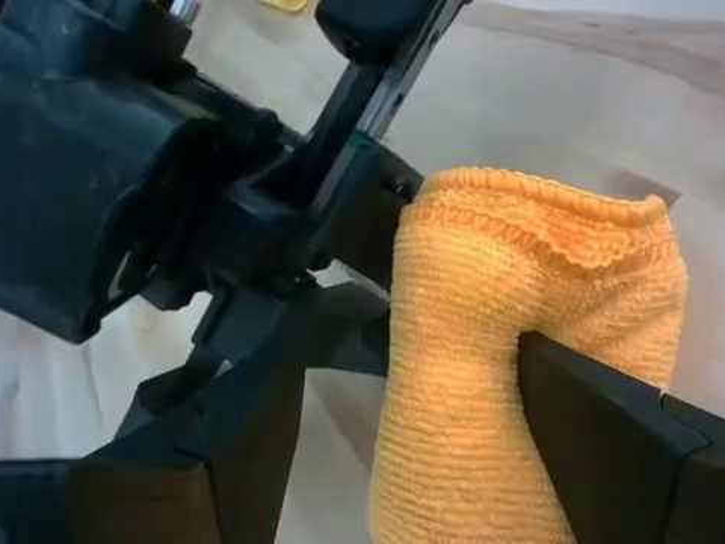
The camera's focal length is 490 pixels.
### Which of the spot at (354,224) and the spot at (449,437) is at the front, depth-wise?
the spot at (449,437)

### Which of the spot at (387,109) and the spot at (194,123) is at the front, depth-wise?
the spot at (194,123)

### What's the distance from my viewpoint to the spot at (562,438)? Don't use digits.
eight centimetres

### the camera and the spot at (404,500) less than 19 centimetres apart?
yes

### What is the direct line distance between the spot at (354,224) and the spot at (623,222)? Don't use digits.
six centimetres

